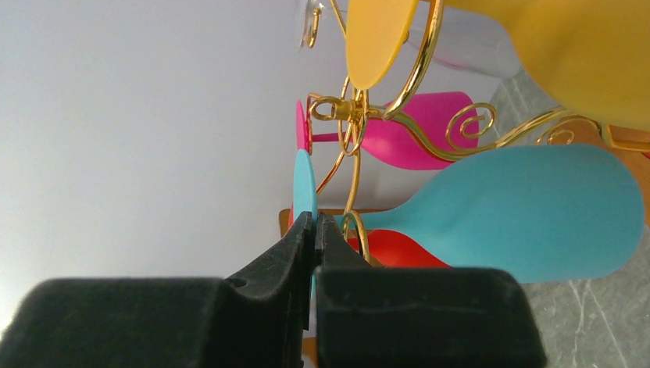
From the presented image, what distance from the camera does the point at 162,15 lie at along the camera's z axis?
39.7 centimetres

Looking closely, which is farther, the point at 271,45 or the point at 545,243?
the point at 271,45

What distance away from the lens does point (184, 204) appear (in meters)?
0.61

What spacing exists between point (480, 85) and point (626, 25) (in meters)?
0.43

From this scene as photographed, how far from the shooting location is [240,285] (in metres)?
0.08

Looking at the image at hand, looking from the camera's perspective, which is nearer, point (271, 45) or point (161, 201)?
point (271, 45)

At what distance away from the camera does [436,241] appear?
17.1 cm

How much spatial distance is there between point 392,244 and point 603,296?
0.29 m

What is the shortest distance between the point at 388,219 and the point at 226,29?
1.159 ft

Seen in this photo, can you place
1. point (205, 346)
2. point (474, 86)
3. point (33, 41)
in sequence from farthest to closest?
point (474, 86) > point (33, 41) > point (205, 346)

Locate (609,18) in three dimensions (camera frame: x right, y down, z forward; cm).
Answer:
(10.1, -5.9, 11.7)

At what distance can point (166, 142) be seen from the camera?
518mm

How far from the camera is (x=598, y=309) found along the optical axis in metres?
0.37

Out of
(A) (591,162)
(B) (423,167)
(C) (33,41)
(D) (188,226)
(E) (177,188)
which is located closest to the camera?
(A) (591,162)

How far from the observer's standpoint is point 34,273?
26.62 inches

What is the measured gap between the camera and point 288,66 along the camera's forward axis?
1.508ft

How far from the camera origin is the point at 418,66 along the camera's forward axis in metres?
0.10

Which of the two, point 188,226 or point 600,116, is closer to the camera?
point 600,116

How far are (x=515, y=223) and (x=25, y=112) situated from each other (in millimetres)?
586

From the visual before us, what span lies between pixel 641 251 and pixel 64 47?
2.215 feet

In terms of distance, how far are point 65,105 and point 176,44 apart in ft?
0.60

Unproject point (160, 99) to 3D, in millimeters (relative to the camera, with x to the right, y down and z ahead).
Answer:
(-227, -117, 469)

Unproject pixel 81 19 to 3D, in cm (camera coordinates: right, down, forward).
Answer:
(-28.0, -19.0, 38.9)
